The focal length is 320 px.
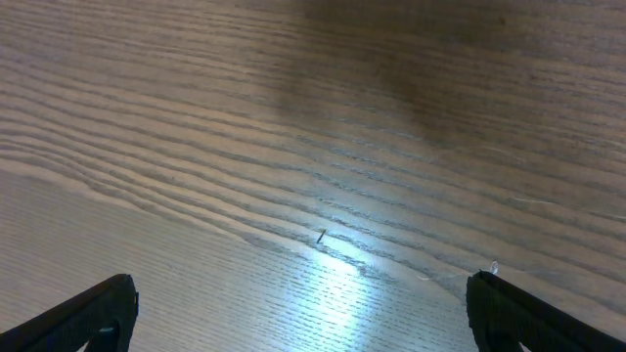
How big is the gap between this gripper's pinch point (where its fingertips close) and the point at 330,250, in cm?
10.9

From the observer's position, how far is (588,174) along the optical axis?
0.544 feet

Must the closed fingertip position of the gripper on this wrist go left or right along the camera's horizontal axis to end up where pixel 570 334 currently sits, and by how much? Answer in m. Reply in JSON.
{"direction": "right", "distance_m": 0.049}

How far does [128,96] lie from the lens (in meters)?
0.21

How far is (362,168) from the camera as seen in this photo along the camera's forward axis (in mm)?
190

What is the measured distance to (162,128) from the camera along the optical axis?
213mm

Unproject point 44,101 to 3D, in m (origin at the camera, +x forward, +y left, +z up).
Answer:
(0.230, 0.198, 0.055)

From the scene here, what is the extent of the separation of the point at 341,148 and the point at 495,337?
134mm

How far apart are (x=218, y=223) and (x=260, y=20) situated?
132 mm

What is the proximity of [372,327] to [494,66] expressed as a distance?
171mm

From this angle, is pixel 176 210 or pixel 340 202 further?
pixel 176 210

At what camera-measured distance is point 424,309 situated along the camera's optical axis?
0.642ft

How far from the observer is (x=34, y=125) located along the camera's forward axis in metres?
0.23

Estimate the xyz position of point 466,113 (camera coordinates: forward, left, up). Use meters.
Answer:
(0.174, -0.083, 0.035)

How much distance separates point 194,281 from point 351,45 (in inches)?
7.50

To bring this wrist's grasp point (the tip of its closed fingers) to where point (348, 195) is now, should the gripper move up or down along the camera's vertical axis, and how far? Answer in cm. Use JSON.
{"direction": "up", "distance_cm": 2.3}

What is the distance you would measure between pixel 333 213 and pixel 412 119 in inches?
2.87

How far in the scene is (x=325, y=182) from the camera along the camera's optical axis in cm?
19.6

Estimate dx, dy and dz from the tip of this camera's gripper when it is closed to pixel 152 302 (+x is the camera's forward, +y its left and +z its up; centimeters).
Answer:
(-0.5, 4.6, -0.2)

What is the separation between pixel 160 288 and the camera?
0.770ft

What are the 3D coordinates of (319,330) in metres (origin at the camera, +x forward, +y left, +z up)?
(0.213, -0.003, -0.103)

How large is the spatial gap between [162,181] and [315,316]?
0.14 m

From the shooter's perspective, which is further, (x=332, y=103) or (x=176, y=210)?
(x=176, y=210)

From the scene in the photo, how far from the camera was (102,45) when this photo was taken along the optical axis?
0.698ft

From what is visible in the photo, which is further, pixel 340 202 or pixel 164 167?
pixel 164 167
